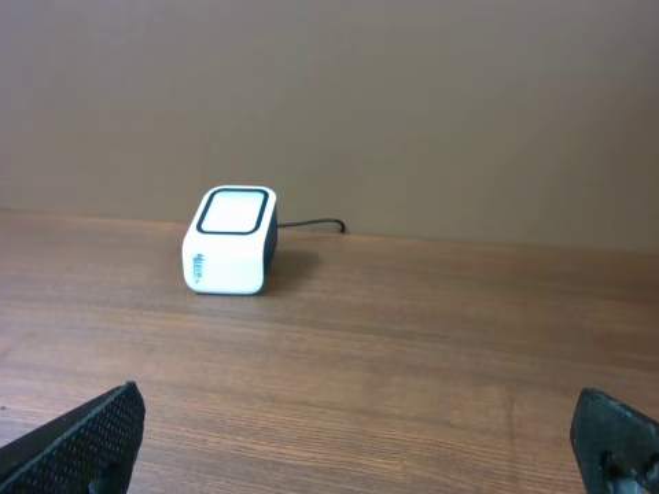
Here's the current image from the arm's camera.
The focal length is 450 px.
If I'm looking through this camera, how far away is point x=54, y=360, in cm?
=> 41.2 centimeters
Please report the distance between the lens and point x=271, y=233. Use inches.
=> 20.6 inches
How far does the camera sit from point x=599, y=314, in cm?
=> 45.6 centimeters
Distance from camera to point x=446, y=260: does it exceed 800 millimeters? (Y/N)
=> N
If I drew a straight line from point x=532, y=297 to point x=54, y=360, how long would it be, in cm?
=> 48.4 centimeters
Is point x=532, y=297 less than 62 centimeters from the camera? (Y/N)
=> Y
